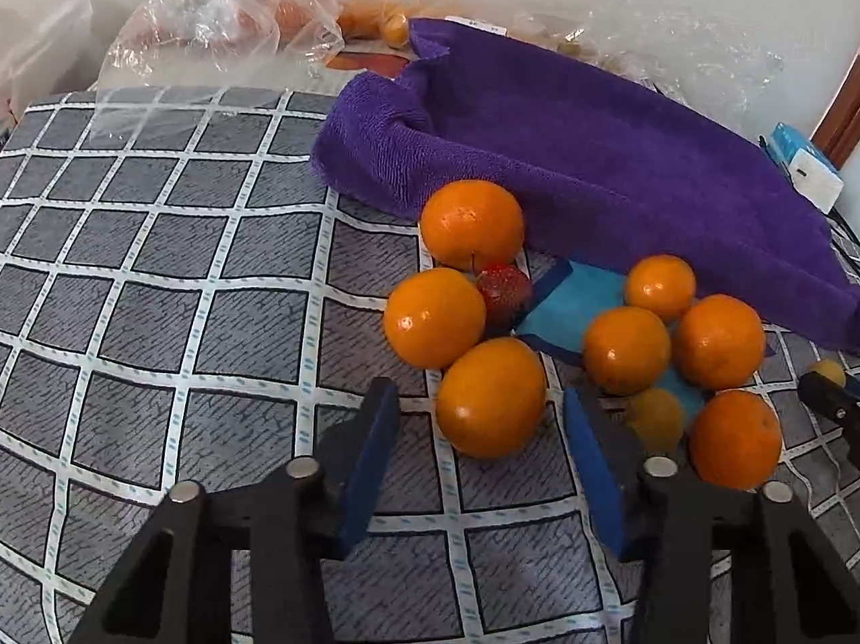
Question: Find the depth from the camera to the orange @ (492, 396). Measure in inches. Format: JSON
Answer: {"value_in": 4.3}

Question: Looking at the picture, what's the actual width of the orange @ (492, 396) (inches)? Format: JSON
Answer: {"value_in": 1.4}

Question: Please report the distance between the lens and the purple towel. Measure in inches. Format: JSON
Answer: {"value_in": 9.9}

